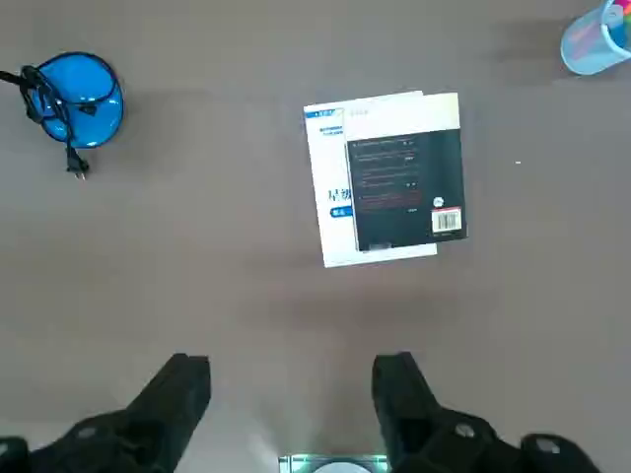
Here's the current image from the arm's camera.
Give me the direct distance from the surface at (479, 270) to the surface at (105, 354). In centimetres, please. Around 66.5 centimetres.
Guess how far the surface at (81, 220) is from the lens. In centimetres, please. Depth: 63.4 centimetres.
Say whether the surface at (105, 354) is located less than 100 centimetres from the camera that shot this. (Y/N) Y
camera to the surface at (278, 208) distance pls
In centimetres, please. I'd estimate 61.7 centimetres.
Work out how far the surface at (554, 412) is from the camera's viewpoint. In centimetres, please. 65.9 centimetres.
